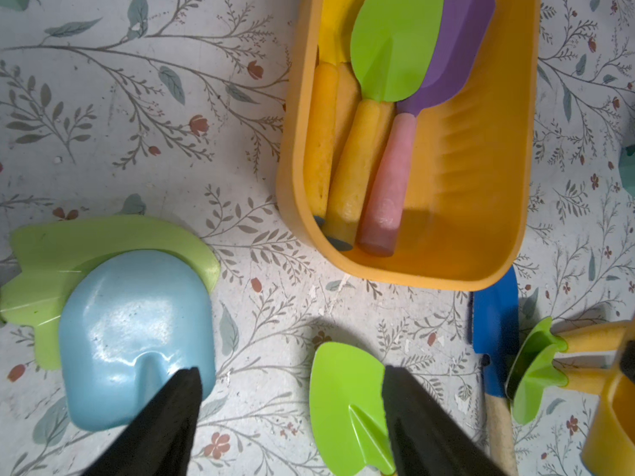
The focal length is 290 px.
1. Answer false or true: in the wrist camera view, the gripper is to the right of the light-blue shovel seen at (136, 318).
True.
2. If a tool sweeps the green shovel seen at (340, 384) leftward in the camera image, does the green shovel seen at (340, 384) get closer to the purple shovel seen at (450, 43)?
No.
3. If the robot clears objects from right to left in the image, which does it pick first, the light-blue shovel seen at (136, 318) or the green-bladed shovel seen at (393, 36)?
The green-bladed shovel.
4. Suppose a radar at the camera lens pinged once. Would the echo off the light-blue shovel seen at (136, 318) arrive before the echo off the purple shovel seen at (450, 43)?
Yes.
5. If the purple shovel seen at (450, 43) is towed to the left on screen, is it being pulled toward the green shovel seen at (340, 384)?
Yes.
